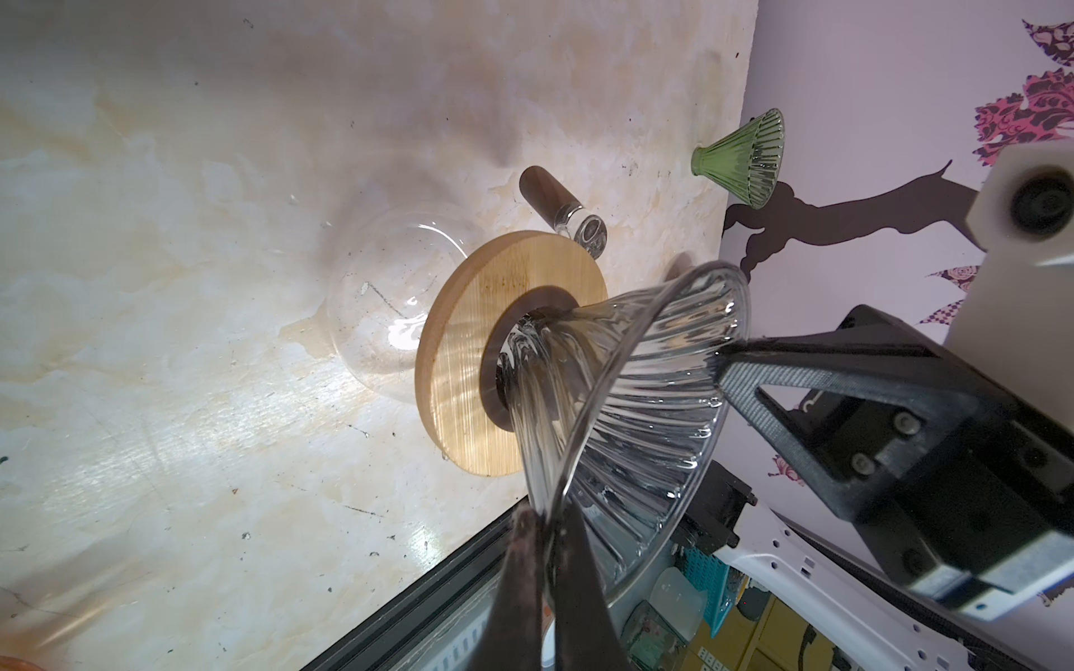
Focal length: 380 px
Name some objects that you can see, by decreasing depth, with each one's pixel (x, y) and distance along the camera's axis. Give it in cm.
- green glass coffee dripper: [747, 162]; 38.7 cm
- round wooden dripper stand: [512, 275]; 13.9 cm

